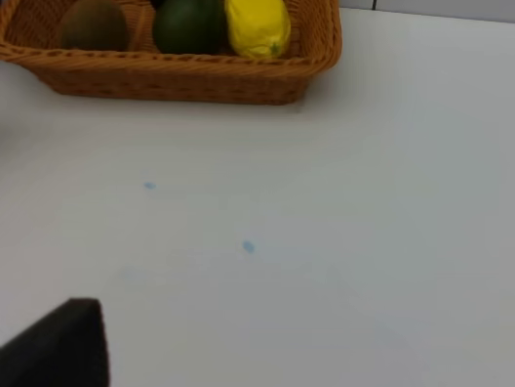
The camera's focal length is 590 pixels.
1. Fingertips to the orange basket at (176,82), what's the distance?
43.7 cm
